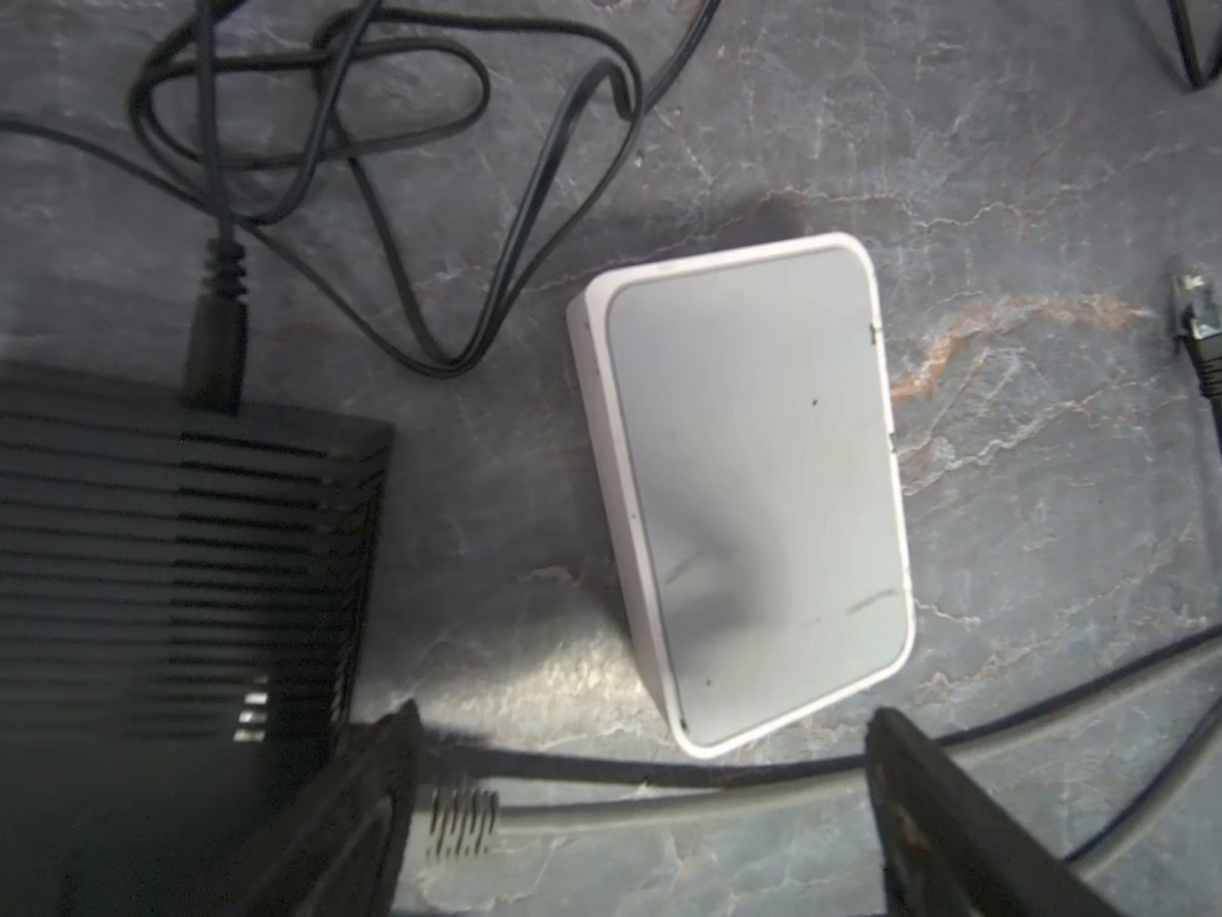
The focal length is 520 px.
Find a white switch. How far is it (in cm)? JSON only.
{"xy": [744, 490], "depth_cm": 11.7}
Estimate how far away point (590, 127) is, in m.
0.120
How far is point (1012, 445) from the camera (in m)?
0.168
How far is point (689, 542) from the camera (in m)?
0.114
